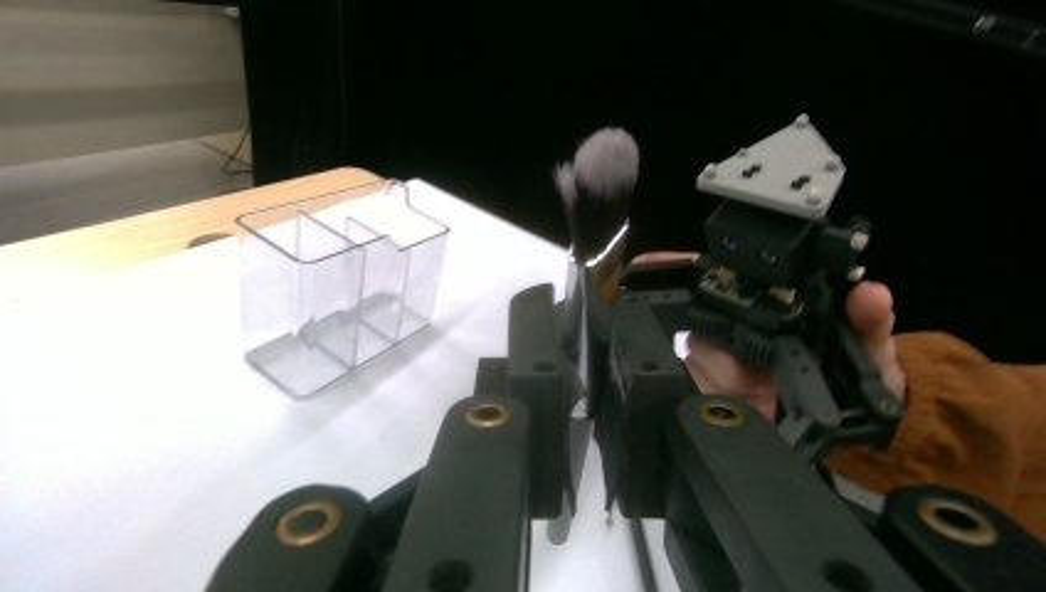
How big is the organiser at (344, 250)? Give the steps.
True span ~ 13.2 cm
Edge pixels: (242, 313), (441, 265)
Span in pixels = sqrt((441 - 242)**2 + (313 - 265)**2) = 205 px
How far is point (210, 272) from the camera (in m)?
0.41
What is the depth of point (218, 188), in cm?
158.2
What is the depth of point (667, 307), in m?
0.26
